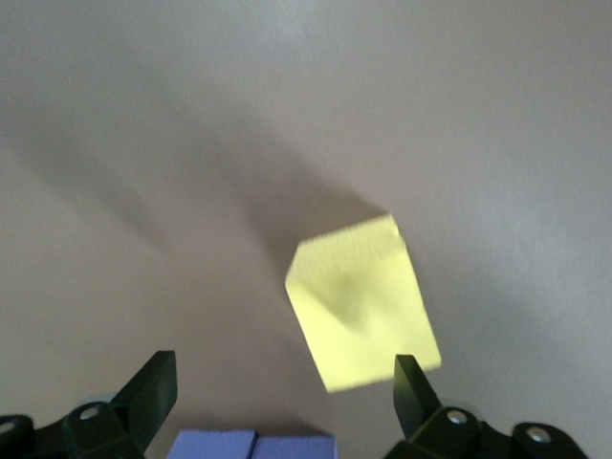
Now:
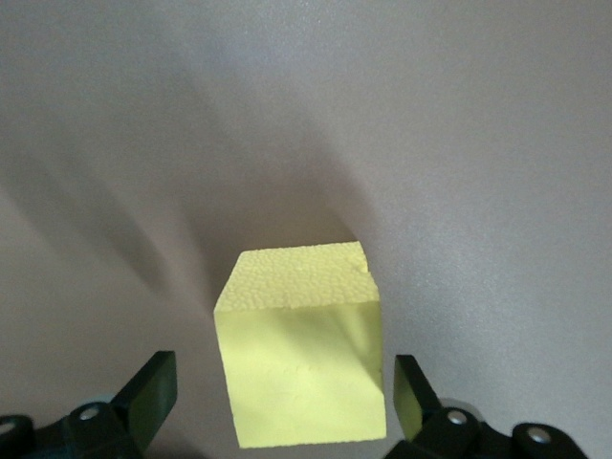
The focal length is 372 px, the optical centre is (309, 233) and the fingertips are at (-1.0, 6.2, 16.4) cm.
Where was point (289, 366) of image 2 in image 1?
[349, 316]
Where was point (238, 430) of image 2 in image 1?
[323, 375]
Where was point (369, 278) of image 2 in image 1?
[399, 240]
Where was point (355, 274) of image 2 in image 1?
[387, 240]
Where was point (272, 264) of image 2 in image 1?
[323, 248]
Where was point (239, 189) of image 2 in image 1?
[287, 195]
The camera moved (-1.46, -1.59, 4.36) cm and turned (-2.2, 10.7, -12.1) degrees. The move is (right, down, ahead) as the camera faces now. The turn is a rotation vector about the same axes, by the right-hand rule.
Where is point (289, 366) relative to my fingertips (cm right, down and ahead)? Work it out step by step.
Same point in image 1: (349, 316)
Lens distortion: small
Corrected for the turn = (349, 316) rotated by (2.2, -10.7, 12.1) degrees = (263, 300)
Parallax in y = 300 - 366 = -66 px
Pixels from centre = 300 - 233 = 67 px
Depth = (focal length * move down - pixels from centre * move ahead) / parallax = (372 * (-1.59) - 67 * 4.36) / (-66) = (-591.48 - 292.12) / (-66) = -883.6 / (-66) = 13.4 cm
Right of the camera = (x - centre x) * depth / focal length = (289 - 309) * 13.4 / 372 = -0.7 cm
Down from the camera = (y - centre y) * depth / focal length = (366 - 233) * 13.4 / 372 = 4.8 cm
From the fingertips = (right, down, depth) - fingertips = (-0.7, 4.8, 13.4) - (-1.0, 6.2, 16.4) = (0.3, -1.4, -3.0) cm
Between the fingers? maybe
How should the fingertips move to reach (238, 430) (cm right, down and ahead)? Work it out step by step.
Same point in image 1: (323, 375)
Lens distortion: small
Corrected for the turn = (323, 375) rotated by (2.2, -10.7, 12.1) degrees = (225, 354)
Parallax in y = 354 - 430 = -76 px
Pixels from centre = 354 - 233 = 121 px
Depth = (focal length * move down - pixels from centre * move ahead) / parallax = (372 * (-1.59) - 121 * 4.36) / (-76) = (-591.48 - 527.56) / (-76) = -1119.04 / (-76) = 14.7 cm
Right of the camera = (x - centre x) * depth / focal length = (238 - 309) * 14.7 / 372 = -2.8 cm
Down from the camera = (y - centre y) * depth / focal length = (430 - 233) * 14.7 / 372 = 7.8 cm
From the fingertips = (right, down, depth) - fingertips = (-2.8, 7.8, 14.7) - (-1.0, 6.2, 16.4) = (-1.8, 1.6, -1.7) cm
Between the fingers? maybe
